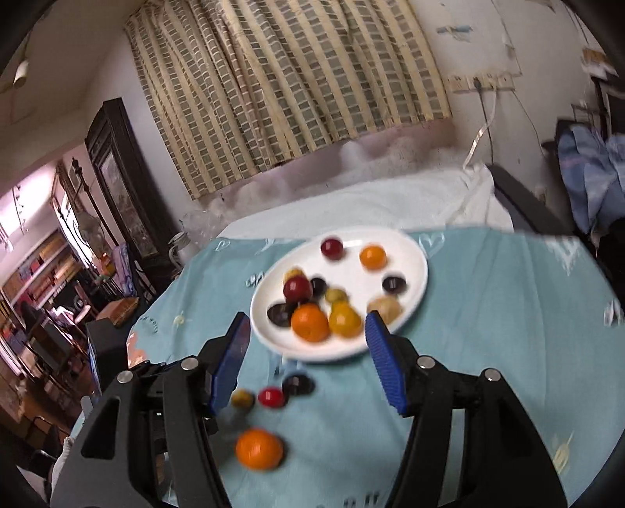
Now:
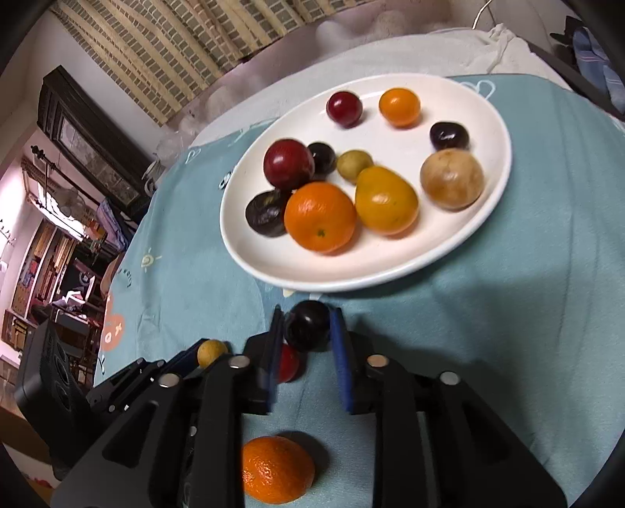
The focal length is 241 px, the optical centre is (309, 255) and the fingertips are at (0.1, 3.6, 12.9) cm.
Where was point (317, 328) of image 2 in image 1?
[300, 388]
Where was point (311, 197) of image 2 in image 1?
[306, 314]
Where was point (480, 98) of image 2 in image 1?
[421, 257]
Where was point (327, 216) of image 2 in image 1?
[312, 325]
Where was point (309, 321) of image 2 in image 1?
[297, 385]
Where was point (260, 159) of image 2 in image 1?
[280, 279]
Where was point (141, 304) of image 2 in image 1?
[170, 351]
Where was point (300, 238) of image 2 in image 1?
[297, 333]
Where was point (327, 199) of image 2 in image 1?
[314, 317]
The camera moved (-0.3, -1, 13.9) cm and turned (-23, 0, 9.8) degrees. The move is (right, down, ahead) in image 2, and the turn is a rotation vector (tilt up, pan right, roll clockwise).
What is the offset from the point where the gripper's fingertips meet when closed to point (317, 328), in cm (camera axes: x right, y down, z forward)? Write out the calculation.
In image 1: (300, 388)
Lens distortion: too large to triangulate
Estimated depth ≈ 12.1 cm
Right of the camera = (x − centre x) × depth / focal length = (317 − 309) × 12.1 / 241 = 0.4 cm
Down from the camera = (y − centre y) × depth / focal length = (328 − 255) × 12.1 / 241 = 3.7 cm
From the fingertips = (right, down, depth) − fingertips = (0.4, 3.7, 12.1) − (0.1, 3.6, 12.9) = (0.3, 0.1, -0.8) cm
If I closed now, would that point be between the fingertips? yes
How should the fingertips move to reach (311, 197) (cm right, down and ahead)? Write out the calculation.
In image 1: (306, 314)
Lens distortion: too large to triangulate
Estimated depth ≈ 13.7 cm
Right of the camera = (x − centre x) × depth / focal length = (311 − 309) × 13.7 / 241 = 0.1 cm
Down from the camera = (y − centre y) × depth / focal length = (197 − 255) × 13.7 / 241 = -3.3 cm
From the fingertips = (right, down, depth) − fingertips = (0.1, -3.3, 13.7) − (0.1, 3.6, 12.9) = (0.0, -6.9, 0.8) cm
If I closed now, would that point be between the fingertips? no
